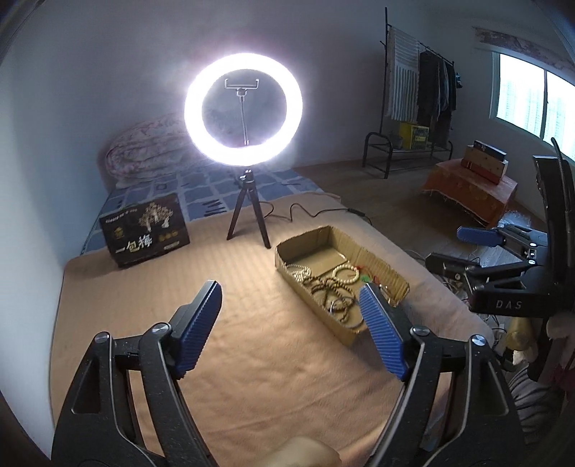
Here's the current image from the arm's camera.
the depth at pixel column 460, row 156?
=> 86.8 in
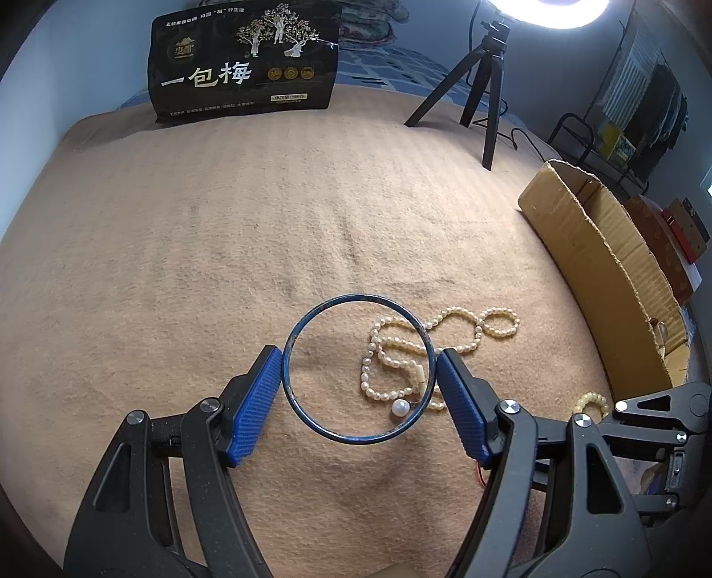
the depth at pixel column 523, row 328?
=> 6.5 in
